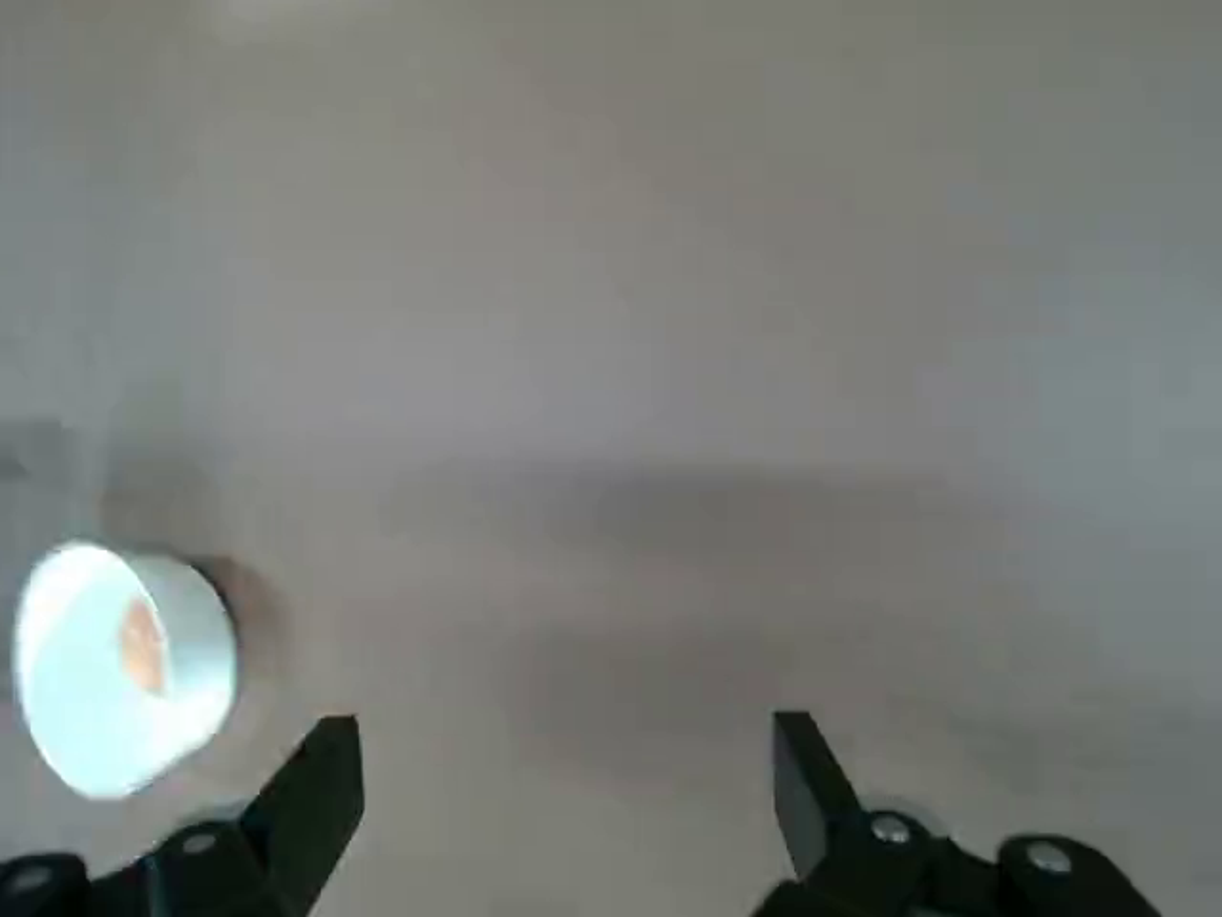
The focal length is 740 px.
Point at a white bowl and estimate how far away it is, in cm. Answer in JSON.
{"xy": [125, 648], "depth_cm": 39.5}
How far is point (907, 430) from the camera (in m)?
0.252
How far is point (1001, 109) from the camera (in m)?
0.241
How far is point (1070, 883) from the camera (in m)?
0.086
